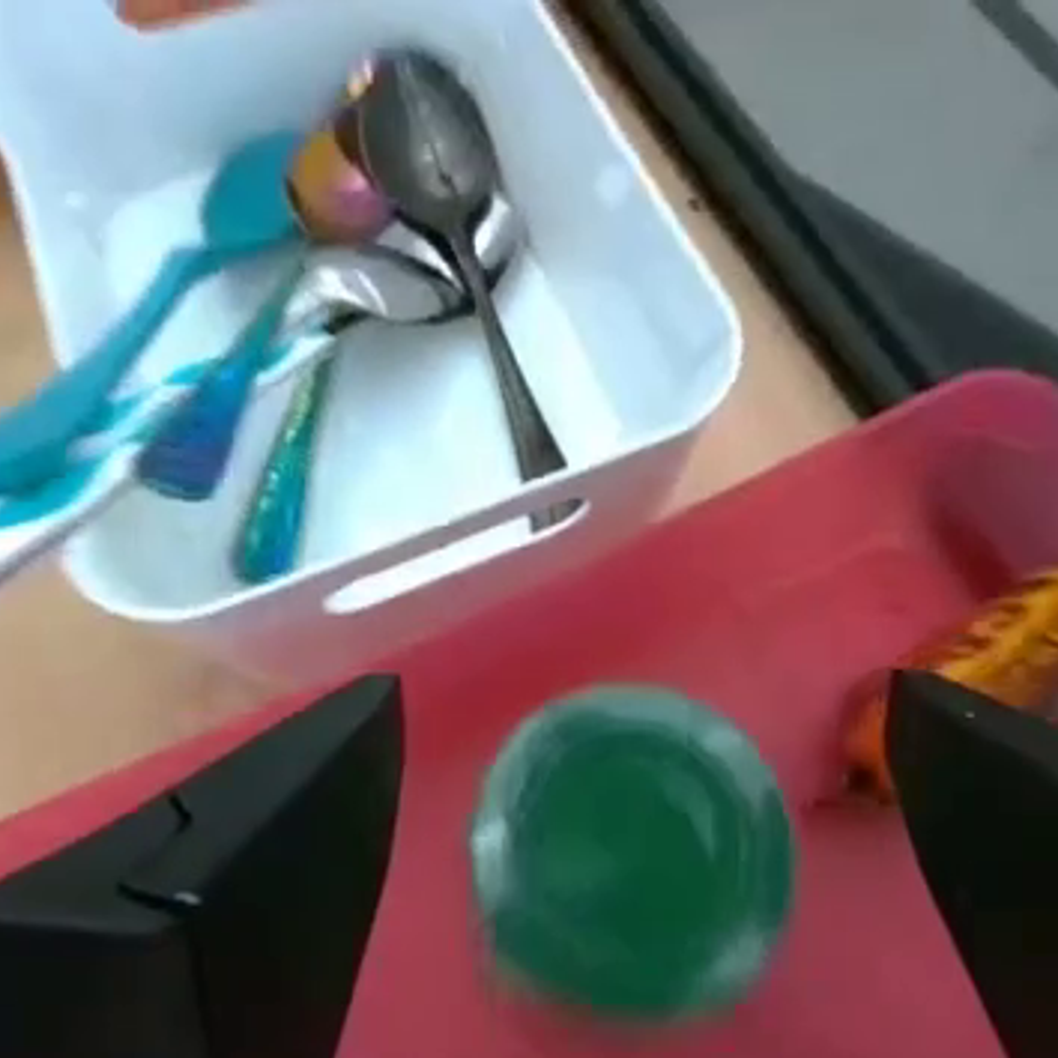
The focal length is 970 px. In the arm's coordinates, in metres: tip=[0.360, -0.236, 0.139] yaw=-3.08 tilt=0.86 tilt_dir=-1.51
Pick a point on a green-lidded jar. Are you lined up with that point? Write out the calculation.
Green-lidded jar: at (632, 838)
Where the gripper would land if it went straight down: (627, 768)
Error right in the image ~ 0.000 m
Error up in the image ~ -0.009 m
Image right, in the arm's axes = (cos(yaw), sin(yaw)) = (cos(-3.08), sin(-3.08)) = (-0.998, -0.062)
Image up, in the arm's axes = (-sin(yaw), cos(yaw)) = (0.062, -0.998)
Move = error right * image right + error up * image up = 0.000 * (-0.998, -0.062) + (-0.009) * (0.062, -0.998) = (-0.001, 0.009) m
Target = tip + move = (0.360, -0.236) + (-0.001, 0.009) = (0.359, -0.227) m
Length of the move = sqrt((-0.001)**2 + 0.009**2) = 0.009 m
Lined up (within 0.02 m)? 0.009 < 0.02, so yes
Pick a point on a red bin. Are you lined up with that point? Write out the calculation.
Red bin: at (1023, 512)
Where the gripper would land if it went straight down: (627, 768)
Error right in the image ~ 0.100 m
Error up in the image ~ 0.078 m
Image right, in the arm's axes = (cos(yaw), sin(yaw)) = (cos(-3.08), sin(-3.08)) = (-0.998, -0.062)
Image up, in the arm's axes = (-sin(yaw), cos(yaw)) = (0.062, -0.998)
Move = error right * image right + error up * image up = 0.100 * (-0.998, -0.062) + 0.078 * (0.062, -0.998) = (-0.095, -0.084) m
Target = tip + move = (0.360, -0.236) + (-0.095, -0.084) = (0.265, -0.320) m
Length of the move = sqrt((-0.095)**2 + (-0.084)**2) = 0.127 m
Lined up (within 0.02 m)? 0.127 >= 0.02, so no
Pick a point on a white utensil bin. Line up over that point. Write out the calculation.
White utensil bin: at (632, 300)
Where the gripper would land if it went straight down: (627, 768)
Error right in the image ~ 0.010 m
Error up in the image ~ 0.132 m
Image right, in the arm's axes = (cos(yaw), sin(yaw)) = (cos(-3.08), sin(-3.08)) = (-0.998, -0.062)
Image up, in the arm's axes = (-sin(yaw), cos(yaw)) = (0.062, -0.998)
Move = error right * image right + error up * image up = 0.010 * (-0.998, -0.062) + 0.132 * (0.062, -0.998) = (-0.002, -0.132) m
Target = tip + move = (0.360, -0.236) + (-0.002, -0.132) = (0.358, -0.368) m
Length of the move = sqrt((-0.002)**2 + (-0.132)**2) = 0.132 m
Lined up to begin with (within 0.02 m)? 0.132 >= 0.02, so no
